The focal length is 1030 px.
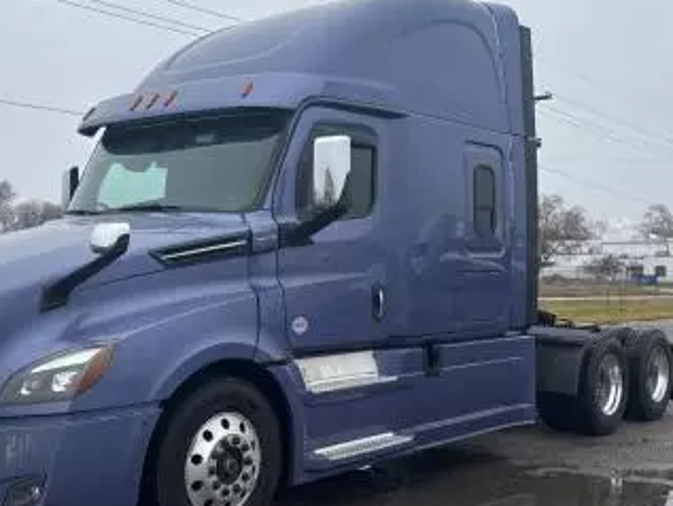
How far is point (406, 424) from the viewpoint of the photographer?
7.13m

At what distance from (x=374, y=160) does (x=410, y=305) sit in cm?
104

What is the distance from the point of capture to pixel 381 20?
7276 mm

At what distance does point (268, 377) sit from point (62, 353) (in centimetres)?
138

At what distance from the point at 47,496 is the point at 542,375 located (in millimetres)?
5461

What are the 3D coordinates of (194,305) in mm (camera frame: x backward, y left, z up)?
(-5647, 785, -287)

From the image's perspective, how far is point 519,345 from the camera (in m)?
8.49

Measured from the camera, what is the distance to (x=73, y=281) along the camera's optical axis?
5.28 meters

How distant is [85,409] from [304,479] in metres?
1.68

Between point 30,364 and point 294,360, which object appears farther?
point 294,360

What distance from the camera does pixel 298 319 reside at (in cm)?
624

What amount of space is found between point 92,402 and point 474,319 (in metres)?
3.52

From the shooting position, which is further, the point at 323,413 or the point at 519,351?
the point at 519,351

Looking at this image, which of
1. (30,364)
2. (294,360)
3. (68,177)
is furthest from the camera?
(68,177)

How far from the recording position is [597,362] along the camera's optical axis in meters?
9.65

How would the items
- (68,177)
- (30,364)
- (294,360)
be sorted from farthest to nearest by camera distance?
1. (68,177)
2. (294,360)
3. (30,364)

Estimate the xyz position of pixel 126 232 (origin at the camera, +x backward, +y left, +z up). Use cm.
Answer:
(-535, 110, 11)

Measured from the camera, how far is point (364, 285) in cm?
672

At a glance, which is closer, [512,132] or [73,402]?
[73,402]

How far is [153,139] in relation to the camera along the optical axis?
6845 millimetres

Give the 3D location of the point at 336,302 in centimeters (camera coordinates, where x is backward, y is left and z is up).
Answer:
(-651, 0, -32)

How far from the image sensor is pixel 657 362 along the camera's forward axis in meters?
10.9

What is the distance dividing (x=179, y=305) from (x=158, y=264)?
0.25 m
